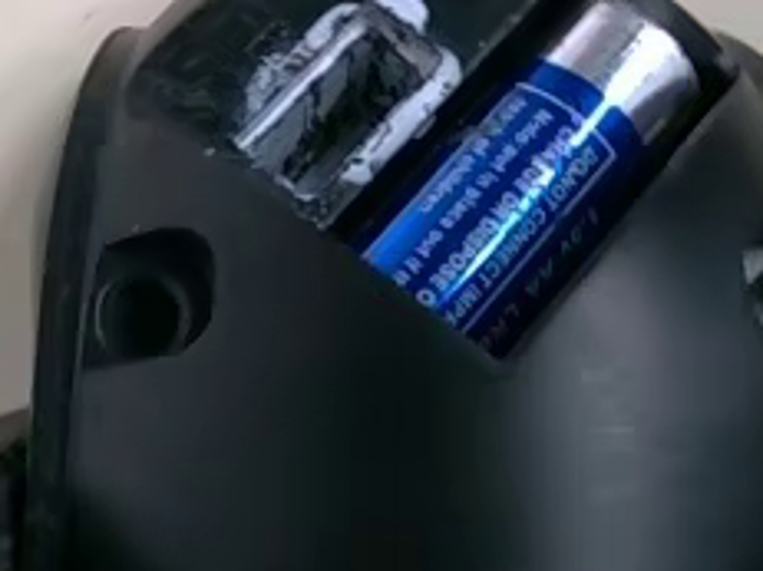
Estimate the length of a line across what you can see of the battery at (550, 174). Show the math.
Actual size ≈ 1.2 cm
Opposite edges: (483, 115), (609, 226)
Apparent size = √((609 - 483)² + (226 - 115)²) = 168 px
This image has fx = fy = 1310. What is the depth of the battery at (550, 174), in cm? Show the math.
Depth = focal length · actual size / apparent size = 1310 · 1.2 / 168 = 9.4 cm
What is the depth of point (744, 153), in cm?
8.9
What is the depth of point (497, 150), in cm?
8.9
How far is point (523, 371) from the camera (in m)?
0.081
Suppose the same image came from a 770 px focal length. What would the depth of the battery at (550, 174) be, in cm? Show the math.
Depth = focal length · actual size / apparent size = 770 · 1.2 / 168 = 5.5 cm
